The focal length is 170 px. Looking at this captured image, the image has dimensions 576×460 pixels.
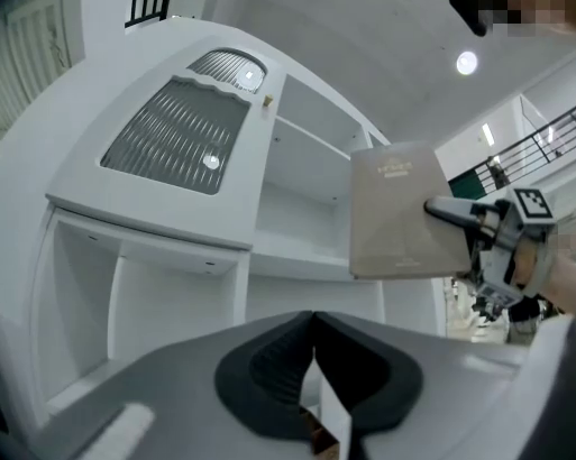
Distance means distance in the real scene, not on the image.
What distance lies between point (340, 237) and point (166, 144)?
0.598m

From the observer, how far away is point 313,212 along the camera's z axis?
2.133 ft

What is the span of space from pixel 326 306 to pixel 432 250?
1.520ft

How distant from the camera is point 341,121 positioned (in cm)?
65.1

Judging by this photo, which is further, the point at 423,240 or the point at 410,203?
the point at 410,203

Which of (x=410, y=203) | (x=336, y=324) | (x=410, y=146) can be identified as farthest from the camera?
(x=410, y=146)

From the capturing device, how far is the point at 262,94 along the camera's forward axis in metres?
0.347

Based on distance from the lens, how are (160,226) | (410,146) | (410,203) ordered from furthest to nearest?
(410,146) > (410,203) > (160,226)

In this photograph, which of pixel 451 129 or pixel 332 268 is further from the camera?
pixel 451 129

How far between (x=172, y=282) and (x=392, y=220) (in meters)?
0.489

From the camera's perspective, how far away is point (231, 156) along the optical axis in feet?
0.850

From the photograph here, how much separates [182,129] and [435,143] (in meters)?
5.866

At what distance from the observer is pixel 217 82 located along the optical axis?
29.3 centimetres

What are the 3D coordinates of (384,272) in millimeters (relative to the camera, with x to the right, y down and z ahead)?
(133, 60, 209)

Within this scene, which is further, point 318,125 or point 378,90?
point 378,90

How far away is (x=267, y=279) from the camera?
0.505 m

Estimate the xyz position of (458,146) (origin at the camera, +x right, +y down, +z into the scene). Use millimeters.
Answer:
(4595, -2335, 2985)

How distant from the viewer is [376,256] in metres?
0.225

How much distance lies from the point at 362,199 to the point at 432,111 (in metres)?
5.044

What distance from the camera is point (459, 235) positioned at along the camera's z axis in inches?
6.43

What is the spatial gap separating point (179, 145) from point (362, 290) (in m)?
0.769

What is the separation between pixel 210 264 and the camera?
26.3 centimetres

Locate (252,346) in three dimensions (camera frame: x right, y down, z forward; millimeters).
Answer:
(-17, 51, 67)
